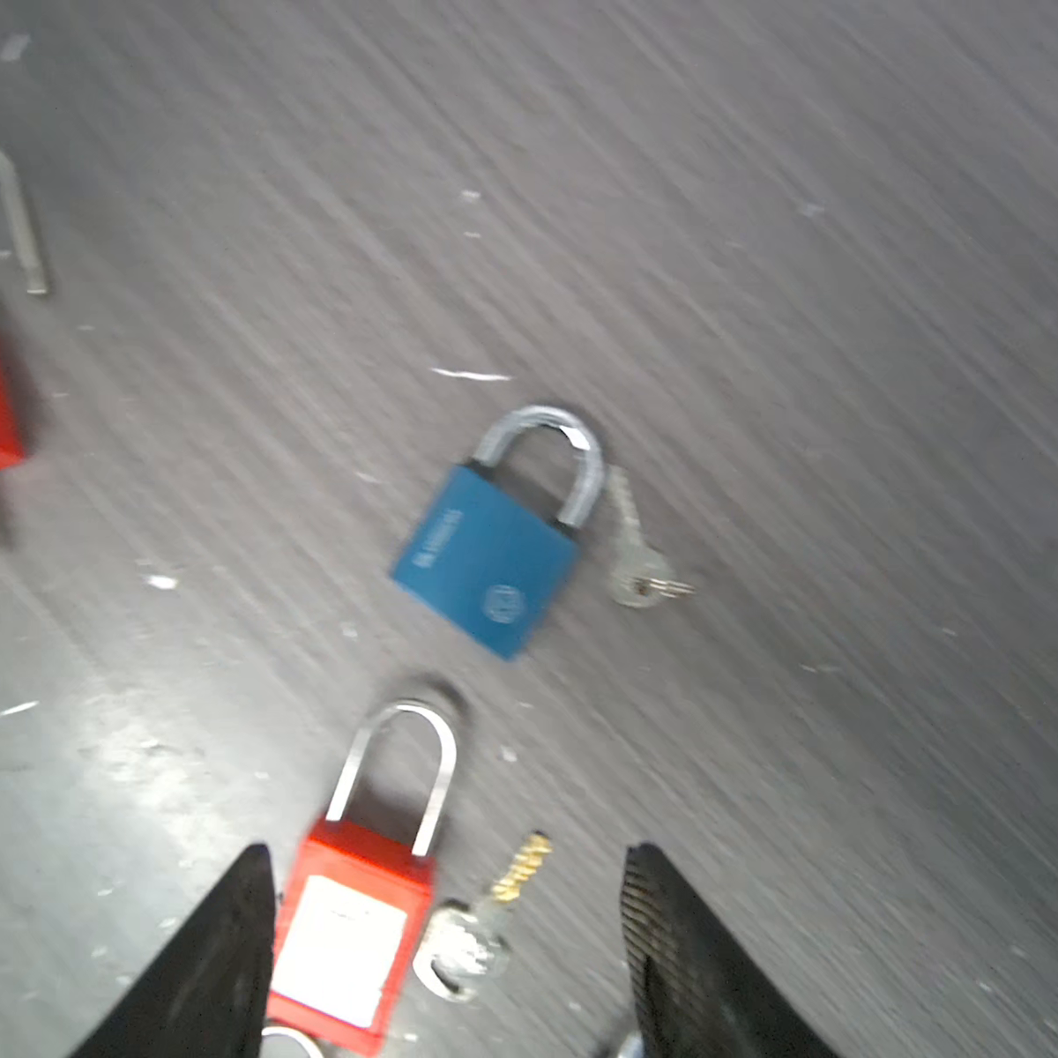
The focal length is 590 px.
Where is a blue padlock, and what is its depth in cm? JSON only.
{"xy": [484, 563], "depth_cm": 17.4}
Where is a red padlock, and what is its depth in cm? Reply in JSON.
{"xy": [361, 887], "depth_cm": 16.3}
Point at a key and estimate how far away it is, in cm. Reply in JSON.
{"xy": [460, 960], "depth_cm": 18.1}
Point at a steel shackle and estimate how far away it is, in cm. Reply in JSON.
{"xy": [419, 707], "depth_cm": 17.6}
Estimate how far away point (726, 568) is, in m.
0.19
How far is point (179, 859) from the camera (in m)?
0.18
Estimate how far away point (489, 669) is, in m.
0.19
